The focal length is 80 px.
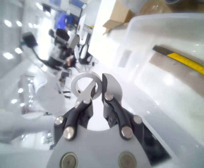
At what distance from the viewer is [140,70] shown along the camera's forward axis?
0.885ft

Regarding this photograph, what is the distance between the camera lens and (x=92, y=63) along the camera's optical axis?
2537 millimetres

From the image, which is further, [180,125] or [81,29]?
[81,29]

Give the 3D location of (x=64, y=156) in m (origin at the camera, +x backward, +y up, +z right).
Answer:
(-0.046, -0.048, -0.022)

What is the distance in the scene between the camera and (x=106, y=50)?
499 mm

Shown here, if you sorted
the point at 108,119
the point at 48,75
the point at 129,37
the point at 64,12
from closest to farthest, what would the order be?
the point at 108,119, the point at 129,37, the point at 48,75, the point at 64,12

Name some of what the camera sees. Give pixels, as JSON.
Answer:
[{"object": "flat silver metal ring", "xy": [84, 75]}]

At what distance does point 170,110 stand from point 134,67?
0.176m

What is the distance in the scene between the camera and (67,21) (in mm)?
3824

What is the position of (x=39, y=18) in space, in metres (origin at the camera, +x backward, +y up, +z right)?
(-3.520, 3.085, -2.925)

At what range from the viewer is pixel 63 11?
11.999 feet

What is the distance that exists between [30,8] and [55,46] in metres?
5.356

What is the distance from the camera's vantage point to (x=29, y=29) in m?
3.613

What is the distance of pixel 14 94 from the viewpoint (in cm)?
344.0

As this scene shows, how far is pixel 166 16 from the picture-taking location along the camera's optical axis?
0.405ft

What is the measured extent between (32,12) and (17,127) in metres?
5.380

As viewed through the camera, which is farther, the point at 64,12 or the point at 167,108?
the point at 64,12

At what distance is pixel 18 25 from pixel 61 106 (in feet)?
18.296
